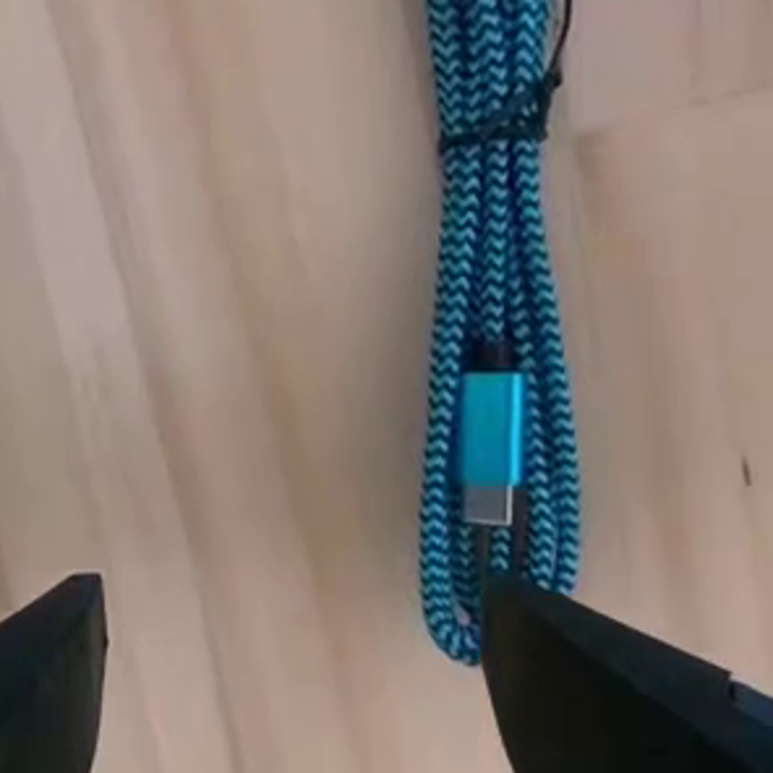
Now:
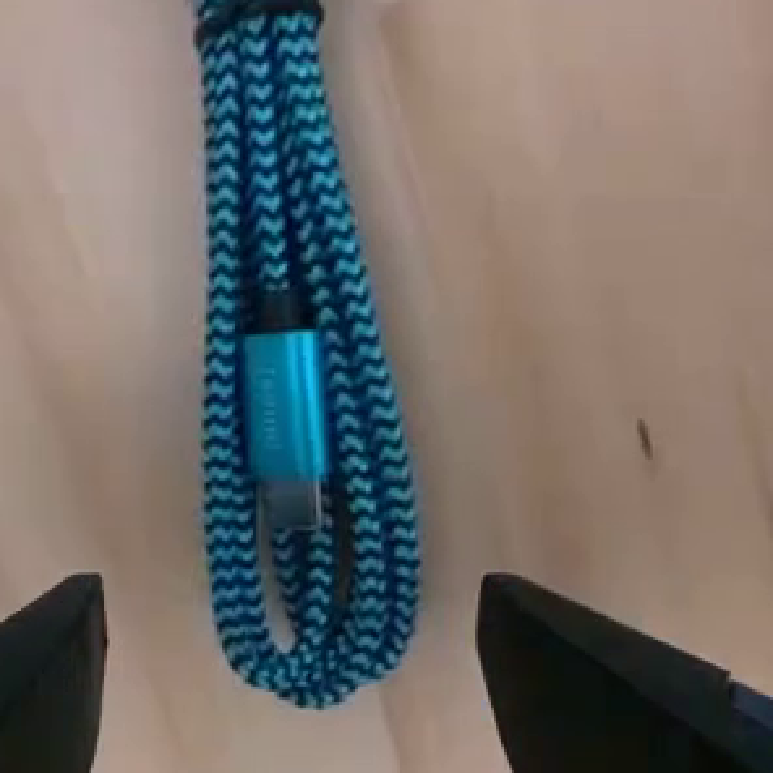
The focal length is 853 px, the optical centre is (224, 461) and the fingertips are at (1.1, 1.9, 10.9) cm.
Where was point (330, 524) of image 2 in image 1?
[513, 522]
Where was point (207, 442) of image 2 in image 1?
[430, 453]
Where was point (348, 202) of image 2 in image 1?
[553, 278]
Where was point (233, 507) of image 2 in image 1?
[444, 504]
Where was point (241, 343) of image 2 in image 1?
[462, 379]
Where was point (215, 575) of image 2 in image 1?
[426, 556]
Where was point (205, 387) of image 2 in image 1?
[431, 410]
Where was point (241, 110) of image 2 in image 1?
[481, 205]
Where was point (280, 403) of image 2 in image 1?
[489, 427]
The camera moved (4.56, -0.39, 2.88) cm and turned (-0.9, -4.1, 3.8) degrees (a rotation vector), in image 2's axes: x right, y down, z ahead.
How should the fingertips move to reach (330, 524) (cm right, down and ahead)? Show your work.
In image 1: (513, 522)
Lens distortion: small
Corrected for the turn = (513, 522) rotated by (0.9, 4.1, -3.8) degrees = (586, 488)
Shift in x = 586 − 330 = 256 px
Pixels from centre = 586 − 224 = 362 px
Depth = (focal length × move right − pixels from centre × move ahead) / shift = (853 × 4.56 − 362 × 2.88) / 256 = (3889.68 − 1042.56) / 256 = 2847.12 / 256 = 11.1 cm
Right of the camera = (x − centre x) × depth / focal length = (330 − 224) × 11.1 / 853 = 1.4 cm
Down from the camera = (y − centre y) × depth / focal length = (524 − 461) × 11.1 / 853 = 0.8 cm
Offset = (right, down, depth) − fingertips = (1.4, 0.8, 11.1) − (1.1, 1.9, 10.9) = (0.3, -1.1, 0.2) cm
Between the fingers? maybe
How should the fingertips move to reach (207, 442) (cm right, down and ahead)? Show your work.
In image 1: (430, 453)
Lens distortion: small
Corrected for the turn = (430, 453) rotated by (0.9, 4.1, -3.8) degrees = (494, 423)
Shift in x = 494 − 207 = 287 px
Pixels from centre = 494 − 224 = 270 px
Depth = (focal length × move right − pixels from centre × move ahead) / shift = (853 × 4.56 − 270 × 2.88) / 287 = (3889.68 − 777.6) / 287 = 3112.08 / 287 = 10.8 cm
Right of the camera = (x − centre x) × depth / focal length = (207 − 224) × 10.8 / 853 = -0.2 cm
Down from the camera = (y − centre y) × depth / focal length = (442 − 461) × 10.8 / 853 = -0.2 cm
Offset = (right, down, depth) − fingertips = (-0.2, -0.2, 10.8) − (1.1, 1.9, 10.9) = (-1.3, -2.1, -0.1) cm
Between the fingers? no
